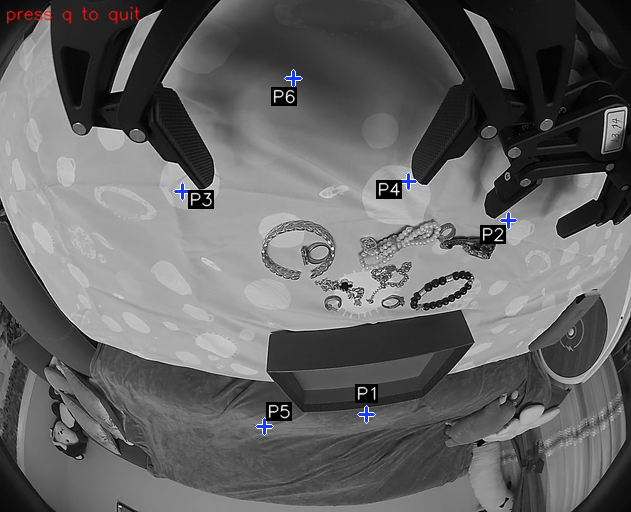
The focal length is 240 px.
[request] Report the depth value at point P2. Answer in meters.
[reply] 0.170
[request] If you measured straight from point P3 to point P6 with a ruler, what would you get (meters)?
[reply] 0.111
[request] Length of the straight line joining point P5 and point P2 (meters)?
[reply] 0.999
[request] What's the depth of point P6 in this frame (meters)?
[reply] 0.109
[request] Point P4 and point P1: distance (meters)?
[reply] 0.849
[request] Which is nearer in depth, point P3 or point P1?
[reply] point P3
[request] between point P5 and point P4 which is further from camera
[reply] point P5
